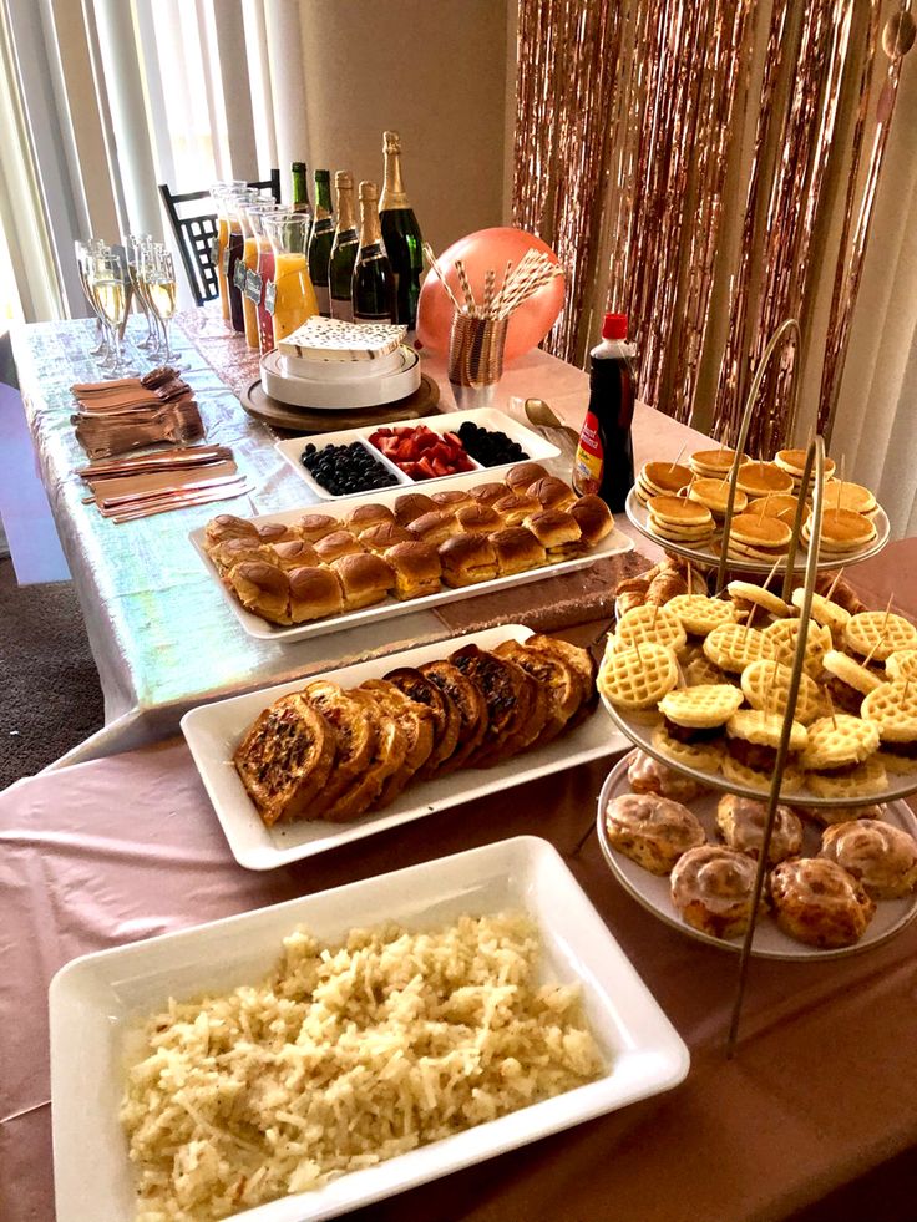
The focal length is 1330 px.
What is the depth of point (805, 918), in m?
0.965
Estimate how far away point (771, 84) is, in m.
2.119
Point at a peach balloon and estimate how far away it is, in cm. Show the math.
Location: (476, 269)
Opposite edges: (420, 299), (563, 279)
Span in pixels = √((563 − 420)² + (299 − 279)²) = 144 px
Physical span ≈ 22.0 cm
Distance from the camera = focal length × physical span ÷ span in pixels = 1330 × 22.0 ÷ 144 = 203.2 cm
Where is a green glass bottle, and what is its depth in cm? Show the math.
Location: (401, 234)
Opposite edges: (389, 132), (411, 326)
Span in pixels = √((411 − 389)² + (326 − 132)²) = 195 px
Physical span ≈ 31.1 cm
Distance from the camera = focal length × physical span ÷ span in pixels = 1330 × 31.1 ÷ 195 = 212.1 cm
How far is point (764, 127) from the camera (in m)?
2.153
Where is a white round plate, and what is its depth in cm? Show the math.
Location: (746, 563)
Opposite edges: (637, 528), (878, 551)
Span in pixels = √((878 − 637)² + (551 − 528)²) = 242 px
Physical span ≈ 19.7 cm
Distance from the camera = focal length × physical span ÷ span in pixels = 1330 × 19.7 ÷ 242 = 108.3 cm
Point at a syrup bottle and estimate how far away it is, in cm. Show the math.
Location: (608, 419)
Opposite edges: (606, 503), (616, 314)
Span in pixels = √((616 − 606)² + (503 − 314)²) = 189 px
Physical span ≈ 21.2 cm
Distance from the camera = focal length × physical span ÷ span in pixels = 1330 × 21.2 ÷ 189 = 149.2 cm
